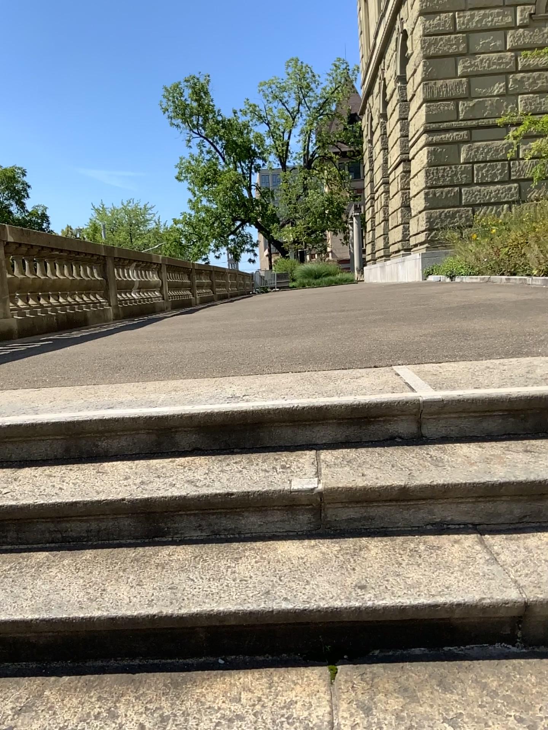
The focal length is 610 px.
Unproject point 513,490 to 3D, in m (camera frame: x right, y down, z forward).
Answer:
(0.62, 0.34, 1.56)

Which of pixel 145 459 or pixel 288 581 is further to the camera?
pixel 145 459

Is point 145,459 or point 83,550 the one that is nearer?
point 83,550

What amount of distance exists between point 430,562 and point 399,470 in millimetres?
279

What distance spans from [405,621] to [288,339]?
2.03 metres

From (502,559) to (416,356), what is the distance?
3.88 feet

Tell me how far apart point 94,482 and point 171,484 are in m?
0.22

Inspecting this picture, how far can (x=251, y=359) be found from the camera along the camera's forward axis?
2703mm

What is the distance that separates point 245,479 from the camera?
1.65 metres

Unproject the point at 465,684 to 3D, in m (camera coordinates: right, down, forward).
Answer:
(0.39, 0.66, 1.22)

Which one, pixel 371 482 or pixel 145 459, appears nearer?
pixel 371 482

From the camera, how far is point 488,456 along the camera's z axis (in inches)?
66.3

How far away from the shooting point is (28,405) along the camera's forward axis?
202 centimetres

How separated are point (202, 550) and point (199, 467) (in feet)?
0.83

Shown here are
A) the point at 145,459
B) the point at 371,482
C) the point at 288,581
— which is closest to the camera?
the point at 288,581

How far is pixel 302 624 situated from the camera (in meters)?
1.33

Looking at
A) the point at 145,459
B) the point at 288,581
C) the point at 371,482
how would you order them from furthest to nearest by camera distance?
the point at 145,459 → the point at 371,482 → the point at 288,581

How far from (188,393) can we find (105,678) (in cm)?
92

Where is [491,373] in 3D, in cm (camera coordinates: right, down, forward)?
(77, 6, 216)

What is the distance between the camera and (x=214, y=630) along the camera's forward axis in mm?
1356

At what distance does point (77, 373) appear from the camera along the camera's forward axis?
272cm

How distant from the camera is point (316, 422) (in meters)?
1.89

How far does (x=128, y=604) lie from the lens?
52.4 inches
